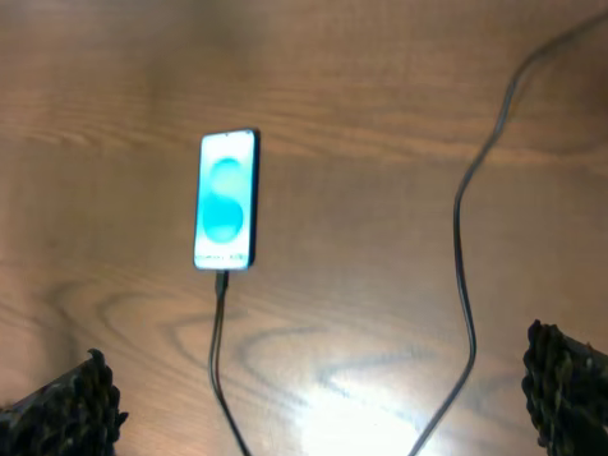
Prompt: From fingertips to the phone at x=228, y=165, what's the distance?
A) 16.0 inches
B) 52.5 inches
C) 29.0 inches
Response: A)

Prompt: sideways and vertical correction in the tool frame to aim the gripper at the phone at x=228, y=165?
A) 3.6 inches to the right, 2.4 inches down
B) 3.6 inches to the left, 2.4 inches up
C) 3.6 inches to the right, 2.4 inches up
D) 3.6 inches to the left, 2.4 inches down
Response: D)

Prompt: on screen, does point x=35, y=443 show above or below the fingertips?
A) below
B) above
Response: A)

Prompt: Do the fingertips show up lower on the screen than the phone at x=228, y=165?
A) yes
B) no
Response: A)

